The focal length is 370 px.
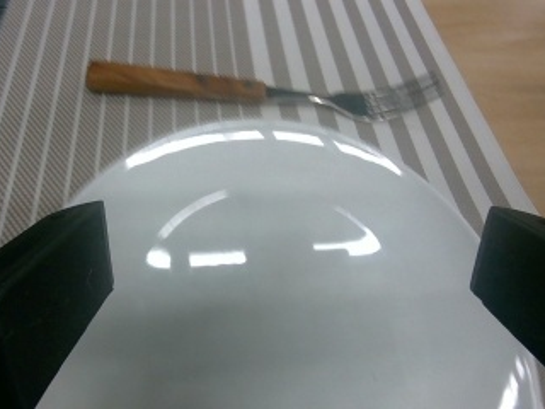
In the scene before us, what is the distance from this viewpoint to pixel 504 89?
0.270m

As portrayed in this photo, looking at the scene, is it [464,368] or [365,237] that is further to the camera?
[365,237]

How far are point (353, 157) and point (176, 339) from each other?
12.1 centimetres

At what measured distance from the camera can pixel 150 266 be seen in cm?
15.8

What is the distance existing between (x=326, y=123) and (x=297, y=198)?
61mm

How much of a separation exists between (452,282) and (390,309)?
0.032m

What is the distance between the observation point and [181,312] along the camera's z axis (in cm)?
15.2

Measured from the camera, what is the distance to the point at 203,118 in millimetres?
208

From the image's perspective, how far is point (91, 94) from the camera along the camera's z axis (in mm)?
203

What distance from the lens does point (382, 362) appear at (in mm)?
157

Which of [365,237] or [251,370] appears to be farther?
[365,237]

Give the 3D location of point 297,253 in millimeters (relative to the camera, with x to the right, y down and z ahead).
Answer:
(11, 23, 174)

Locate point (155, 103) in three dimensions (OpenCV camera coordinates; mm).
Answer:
(-66, -58, 207)

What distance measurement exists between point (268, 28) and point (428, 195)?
0.160m

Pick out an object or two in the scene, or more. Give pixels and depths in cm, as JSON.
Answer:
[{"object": "wooden-handled fork", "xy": [237, 87], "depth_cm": 21.4}, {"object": "placemat", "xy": [177, 34], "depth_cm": 23.9}, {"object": "plate", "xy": [280, 326], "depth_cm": 15.7}]

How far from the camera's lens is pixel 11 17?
8.76 inches

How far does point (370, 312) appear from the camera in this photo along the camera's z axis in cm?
16.7

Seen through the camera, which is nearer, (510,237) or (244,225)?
(510,237)
